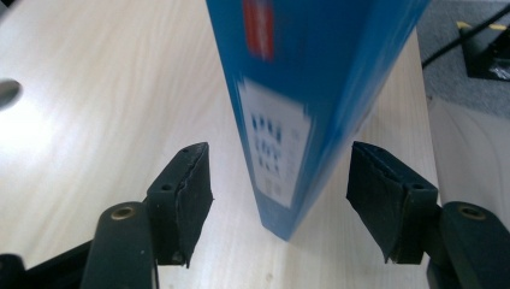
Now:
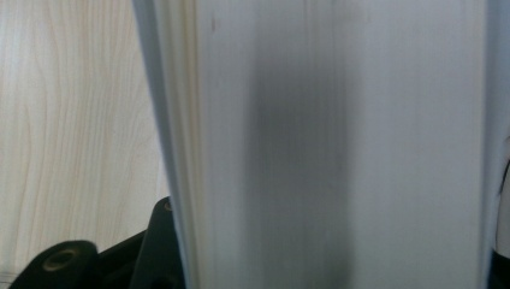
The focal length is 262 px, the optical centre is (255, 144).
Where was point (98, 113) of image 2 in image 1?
[153, 135]
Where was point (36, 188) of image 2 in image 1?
[74, 199]
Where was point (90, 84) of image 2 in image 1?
[153, 111]
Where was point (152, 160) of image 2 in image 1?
hidden
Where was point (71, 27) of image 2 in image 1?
[149, 70]
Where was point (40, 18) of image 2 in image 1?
[127, 64]
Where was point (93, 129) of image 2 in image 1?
[145, 148]
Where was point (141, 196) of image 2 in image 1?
hidden
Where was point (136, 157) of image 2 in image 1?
hidden
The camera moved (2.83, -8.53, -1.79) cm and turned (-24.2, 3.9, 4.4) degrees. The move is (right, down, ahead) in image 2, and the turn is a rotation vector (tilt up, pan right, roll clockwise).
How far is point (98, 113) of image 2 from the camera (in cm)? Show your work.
Same point in image 1: (153, 135)
Lens distortion: small
Without the rotation = (153, 135) rotated by (24.2, -3.9, -4.4) degrees = (114, 23)
Parallax in y = 23 - 113 = -90 px
Pixels from centre = 23 - 144 = -121 px
Depth = (focal length × move down - pixels from centre × move ahead) / parallax = (262 × (-8.53) - (-121) × (-1.79)) / (-90) = (-2234.86 - 216.59) / (-90) = -2451.45 / (-90) = 27.2 cm
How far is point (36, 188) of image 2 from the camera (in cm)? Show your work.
Same point in image 1: (74, 199)
Lens distortion: small
Without the rotation = (74, 199) rotated by (24.2, -3.9, -4.4) degrees = (49, 102)
Parallax in y = 102 - 188 = -86 px
Pixels from centre = 102 - 144 = -42 px
Depth = (focal length × move down - pixels from centre × move ahead) / parallax = (262 × (-8.53) - (-42) × (-1.79)) / (-86) = (-2234.86 - 75.18) / (-86) = -2310.04 / (-86) = 26.9 cm
